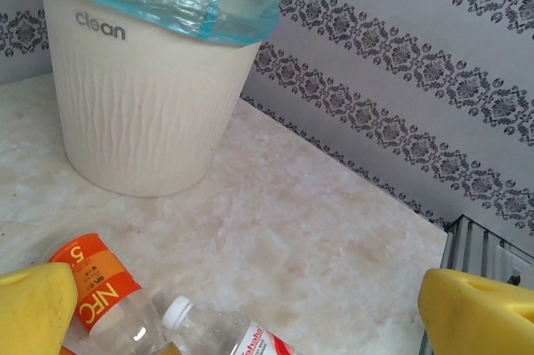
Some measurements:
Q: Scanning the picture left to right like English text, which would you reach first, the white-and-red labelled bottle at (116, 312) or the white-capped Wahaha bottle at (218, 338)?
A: The white-and-red labelled bottle
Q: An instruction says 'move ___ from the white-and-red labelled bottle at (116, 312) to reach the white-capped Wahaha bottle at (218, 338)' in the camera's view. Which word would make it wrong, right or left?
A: Left
